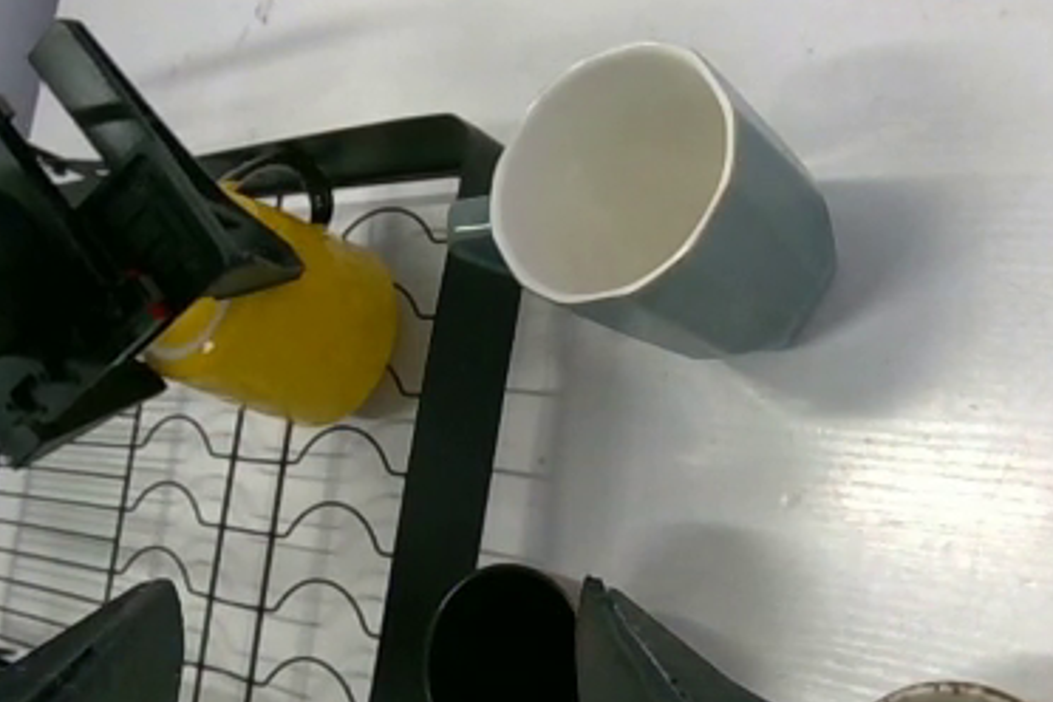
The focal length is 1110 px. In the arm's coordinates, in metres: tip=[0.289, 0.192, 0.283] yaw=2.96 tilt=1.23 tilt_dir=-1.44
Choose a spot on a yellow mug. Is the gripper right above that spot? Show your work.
Yellow mug: pixel (298, 352)
Going straight down, the gripper lands at: (933, 680)
Gap right in the image ≈ -0.226 m
Gap up in the image ≈ 0.141 m
Image right, in the arm's axes = (cos(yaw), sin(yaw)) = (cos(2.96), sin(2.96)) = (-0.984, 0.181)
Image up, in the arm's axes = (-sin(yaw), cos(yaw)) = (-0.181, -0.984)
Move = gap right · image right + gap up · image up = -0.226 · (-0.984, 0.181) + 0.141 · (-0.181, -0.984) = (0.197, -0.180) m
New position = tip + move = (0.289, 0.192) + (0.197, -0.180) = (0.486, 0.012) m
Distance to move = √(0.197² + (-0.180)²) = 0.267 m
Lined up (within 0.02 m)? 0.267 ≥ 0.02, so no
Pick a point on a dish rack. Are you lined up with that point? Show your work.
Dish rack: pixel (312, 547)
Going straight down, the gripper lands at: (933, 680)
Gap right in the image ≈ -0.280 m
Gap up in the image ≈ 0.072 m
Image right, in the arm's axes = (cos(yaw), sin(yaw)) = (cos(2.96), sin(2.96)) = (-0.984, 0.181)
Image up, in the arm's axes = (-sin(yaw), cos(yaw)) = (-0.181, -0.984)
Move = gap right · image right + gap up · image up = -0.280 · (-0.984, 0.181) + 0.072 · (-0.181, -0.984) = (0.262, -0.122) m
New position = tip + move = (0.289, 0.192) + (0.262, -0.122) = (0.551, 0.070) m
Distance to move = √(0.262² + (-0.122)²) = 0.289 m
Lined up (within 0.02 m)? 0.289 ≥ 0.02, so no
